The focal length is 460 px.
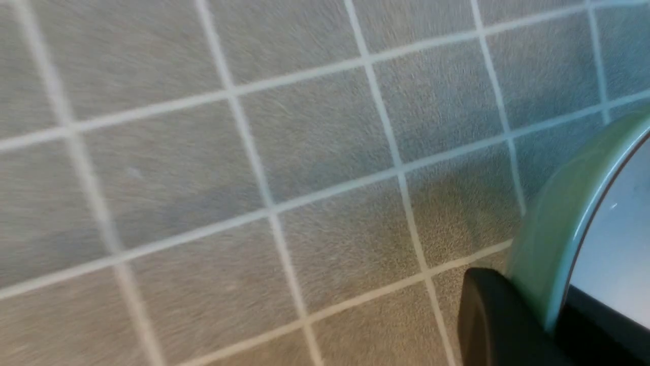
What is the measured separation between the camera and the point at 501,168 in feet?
0.563

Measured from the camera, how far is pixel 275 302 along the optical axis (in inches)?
5.84

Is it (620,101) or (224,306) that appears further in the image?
(620,101)

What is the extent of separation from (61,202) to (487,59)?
0.149m

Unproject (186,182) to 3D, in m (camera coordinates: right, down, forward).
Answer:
(-0.043, -0.002, 0.140)

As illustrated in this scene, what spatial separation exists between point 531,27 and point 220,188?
0.429 ft

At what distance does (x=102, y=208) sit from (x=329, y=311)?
3.04 inches

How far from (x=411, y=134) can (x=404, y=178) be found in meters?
0.016

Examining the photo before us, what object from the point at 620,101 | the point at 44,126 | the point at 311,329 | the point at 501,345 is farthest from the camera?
the point at 620,101

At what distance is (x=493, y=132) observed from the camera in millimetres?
171

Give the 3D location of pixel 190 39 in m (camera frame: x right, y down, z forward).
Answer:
(-0.041, -0.045, 0.139)

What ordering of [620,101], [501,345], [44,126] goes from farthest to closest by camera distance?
[620,101], [44,126], [501,345]

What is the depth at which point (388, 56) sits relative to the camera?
0.520ft

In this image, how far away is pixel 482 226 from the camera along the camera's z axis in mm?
170

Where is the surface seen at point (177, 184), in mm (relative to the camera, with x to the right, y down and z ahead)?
(-45, -1, 139)

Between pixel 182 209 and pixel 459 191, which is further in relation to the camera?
pixel 459 191

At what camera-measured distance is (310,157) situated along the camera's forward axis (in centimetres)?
15.1

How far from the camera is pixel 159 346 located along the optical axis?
0.139 metres

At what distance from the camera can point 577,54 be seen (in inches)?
7.16

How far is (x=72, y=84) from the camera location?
13.0 cm

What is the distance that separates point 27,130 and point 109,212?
1.22 inches

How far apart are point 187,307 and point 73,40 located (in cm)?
8.4

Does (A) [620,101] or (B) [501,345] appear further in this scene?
(A) [620,101]
